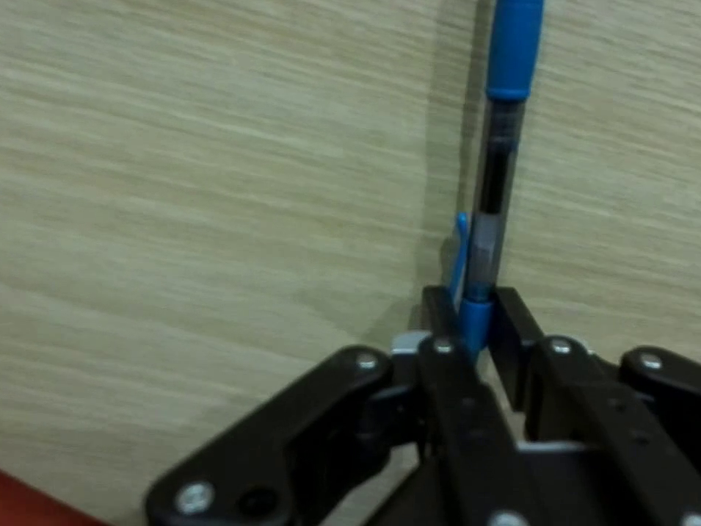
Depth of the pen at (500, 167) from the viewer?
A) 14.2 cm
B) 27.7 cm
A)
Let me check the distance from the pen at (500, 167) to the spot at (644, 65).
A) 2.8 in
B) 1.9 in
B)
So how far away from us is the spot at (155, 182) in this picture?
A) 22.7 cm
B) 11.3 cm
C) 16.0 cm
C)
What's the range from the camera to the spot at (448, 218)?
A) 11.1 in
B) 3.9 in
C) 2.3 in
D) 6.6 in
D)
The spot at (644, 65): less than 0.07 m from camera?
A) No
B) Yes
A)
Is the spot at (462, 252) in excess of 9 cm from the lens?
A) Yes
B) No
A)
